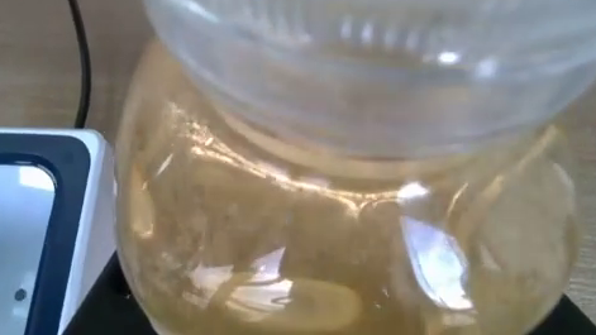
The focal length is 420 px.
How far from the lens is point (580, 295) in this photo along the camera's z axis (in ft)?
0.612

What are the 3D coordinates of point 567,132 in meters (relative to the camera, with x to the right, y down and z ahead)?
(0.142, -0.019, 0.230)

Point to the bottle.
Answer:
[342, 252]

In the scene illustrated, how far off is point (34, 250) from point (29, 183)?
0.023 meters

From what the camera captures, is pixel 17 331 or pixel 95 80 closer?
pixel 17 331

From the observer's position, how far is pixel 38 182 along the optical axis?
130 mm

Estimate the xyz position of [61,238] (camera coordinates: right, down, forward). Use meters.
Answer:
(-0.073, 0.022, 0.119)

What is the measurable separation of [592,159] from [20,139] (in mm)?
262

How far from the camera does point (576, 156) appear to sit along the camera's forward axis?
224 millimetres

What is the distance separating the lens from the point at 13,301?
0.115m

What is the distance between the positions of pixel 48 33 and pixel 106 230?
0.189 metres

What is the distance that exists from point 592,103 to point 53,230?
0.884 ft

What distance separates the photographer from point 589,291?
0.615 ft

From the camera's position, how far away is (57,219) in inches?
4.80

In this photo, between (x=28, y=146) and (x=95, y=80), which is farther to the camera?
(x=95, y=80)

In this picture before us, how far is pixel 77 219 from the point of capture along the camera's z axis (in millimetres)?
122

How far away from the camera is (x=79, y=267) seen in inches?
4.57
